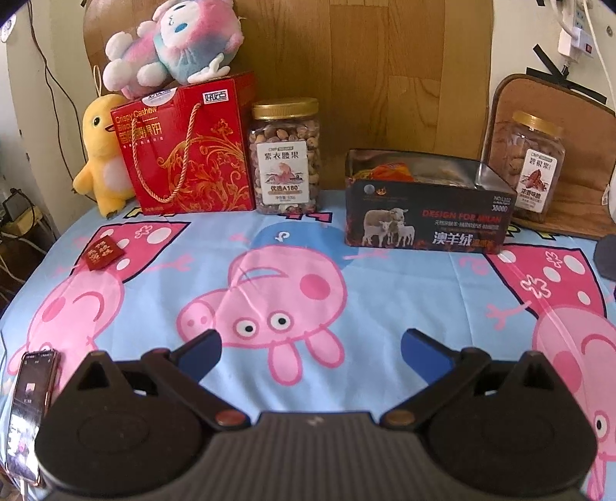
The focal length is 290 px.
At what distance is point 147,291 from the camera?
0.274 meters

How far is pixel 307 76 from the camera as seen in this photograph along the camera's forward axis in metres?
0.374

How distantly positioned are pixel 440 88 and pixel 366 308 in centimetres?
36.3

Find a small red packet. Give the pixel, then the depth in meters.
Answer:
(103, 253), 0.324 meters

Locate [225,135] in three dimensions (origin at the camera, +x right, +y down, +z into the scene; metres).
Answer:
(-0.112, -0.163, 0.322)

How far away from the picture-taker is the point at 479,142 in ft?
1.310

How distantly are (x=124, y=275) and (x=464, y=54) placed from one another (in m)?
0.571

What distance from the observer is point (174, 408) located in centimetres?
5.8

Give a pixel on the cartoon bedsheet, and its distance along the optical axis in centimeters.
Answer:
(404,292), 26.3 centimeters

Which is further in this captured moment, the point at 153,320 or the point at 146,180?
the point at 146,180

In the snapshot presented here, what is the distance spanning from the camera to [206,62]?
27.4cm

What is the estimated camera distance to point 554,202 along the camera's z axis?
386 millimetres

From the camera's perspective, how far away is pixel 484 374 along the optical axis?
0.250 ft

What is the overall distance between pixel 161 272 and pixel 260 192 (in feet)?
0.536

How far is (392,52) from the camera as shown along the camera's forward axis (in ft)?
1.081

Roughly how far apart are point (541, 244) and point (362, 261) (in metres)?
0.267

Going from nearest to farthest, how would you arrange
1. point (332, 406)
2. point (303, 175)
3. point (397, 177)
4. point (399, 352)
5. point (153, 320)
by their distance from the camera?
point (332, 406), point (399, 352), point (153, 320), point (397, 177), point (303, 175)

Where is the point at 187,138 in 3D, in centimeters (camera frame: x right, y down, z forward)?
(-15.5, -15.4, 30.0)

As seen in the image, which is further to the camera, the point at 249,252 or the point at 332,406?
the point at 249,252
